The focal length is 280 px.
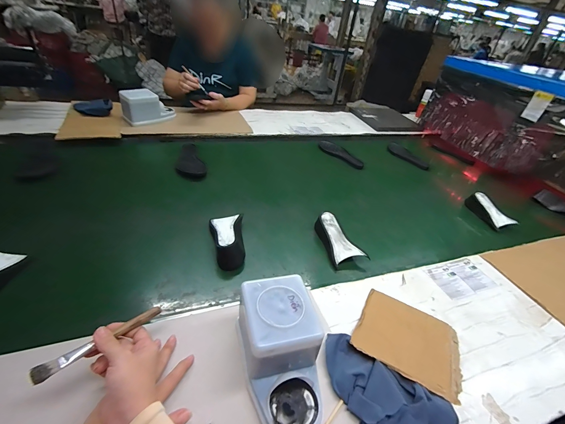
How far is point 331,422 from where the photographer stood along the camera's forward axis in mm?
370

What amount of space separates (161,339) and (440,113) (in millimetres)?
1490

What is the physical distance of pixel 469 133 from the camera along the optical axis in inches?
48.36

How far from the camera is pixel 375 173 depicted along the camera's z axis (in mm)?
1105

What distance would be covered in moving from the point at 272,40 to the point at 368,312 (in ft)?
5.234

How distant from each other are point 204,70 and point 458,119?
4.156 ft

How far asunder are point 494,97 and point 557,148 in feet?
1.043

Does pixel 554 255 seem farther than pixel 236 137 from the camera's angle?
No

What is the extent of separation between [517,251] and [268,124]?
40.03 inches

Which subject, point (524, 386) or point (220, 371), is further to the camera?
point (524, 386)

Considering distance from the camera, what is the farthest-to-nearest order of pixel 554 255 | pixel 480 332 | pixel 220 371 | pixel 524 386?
pixel 554 255, pixel 480 332, pixel 524 386, pixel 220 371

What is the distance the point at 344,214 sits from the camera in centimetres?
79.7

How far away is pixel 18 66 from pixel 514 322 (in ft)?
4.880

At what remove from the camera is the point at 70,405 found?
353mm

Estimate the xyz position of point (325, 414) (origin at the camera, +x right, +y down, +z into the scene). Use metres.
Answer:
(0.057, 0.271, 0.374)

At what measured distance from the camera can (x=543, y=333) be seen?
0.535 metres

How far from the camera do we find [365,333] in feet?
1.535

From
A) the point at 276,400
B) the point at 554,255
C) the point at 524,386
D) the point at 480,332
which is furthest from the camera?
the point at 554,255

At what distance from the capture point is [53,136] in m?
0.906

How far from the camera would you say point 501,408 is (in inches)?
16.34

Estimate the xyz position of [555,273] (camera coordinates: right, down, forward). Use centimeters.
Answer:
(63.8, 14.4, 65.2)

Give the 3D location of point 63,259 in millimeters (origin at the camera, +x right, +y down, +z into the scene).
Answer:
(-454, 97, 579)
